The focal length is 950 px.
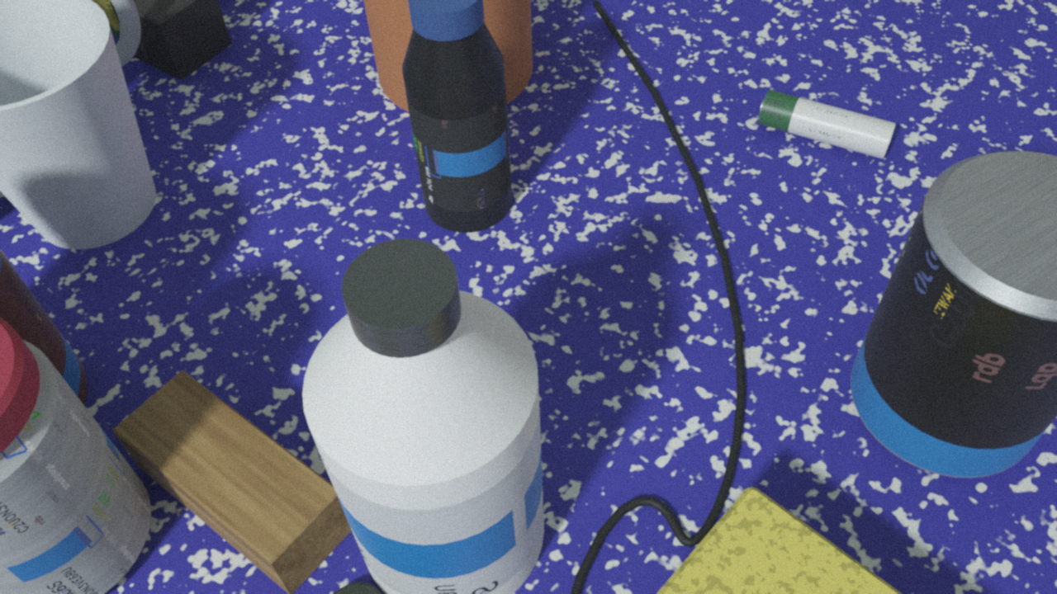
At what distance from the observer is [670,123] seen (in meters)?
0.497

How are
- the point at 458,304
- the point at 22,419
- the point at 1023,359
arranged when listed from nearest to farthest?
the point at 458,304
the point at 22,419
the point at 1023,359

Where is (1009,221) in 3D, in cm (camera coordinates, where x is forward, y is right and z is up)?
(30.7, 15.5, 2.4)

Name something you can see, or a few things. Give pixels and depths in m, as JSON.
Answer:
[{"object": "bottle", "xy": [429, 426], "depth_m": 0.256}]

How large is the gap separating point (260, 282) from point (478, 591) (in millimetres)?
191

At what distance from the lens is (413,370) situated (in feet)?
0.825

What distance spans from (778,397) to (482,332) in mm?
178

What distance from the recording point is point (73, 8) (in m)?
0.426

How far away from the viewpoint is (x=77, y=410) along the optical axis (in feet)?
1.026

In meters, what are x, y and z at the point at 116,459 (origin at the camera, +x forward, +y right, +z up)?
(0.340, -0.148, -0.058)

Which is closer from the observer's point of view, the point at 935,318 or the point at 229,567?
the point at 935,318

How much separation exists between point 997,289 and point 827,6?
0.319 m

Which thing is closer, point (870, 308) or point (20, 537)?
point (20, 537)

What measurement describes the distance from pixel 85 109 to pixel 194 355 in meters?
0.114

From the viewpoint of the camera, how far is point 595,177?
1.571 ft

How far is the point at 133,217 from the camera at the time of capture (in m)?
0.461

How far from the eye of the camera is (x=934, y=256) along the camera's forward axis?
30.7 cm

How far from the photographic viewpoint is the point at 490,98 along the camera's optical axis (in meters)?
0.401
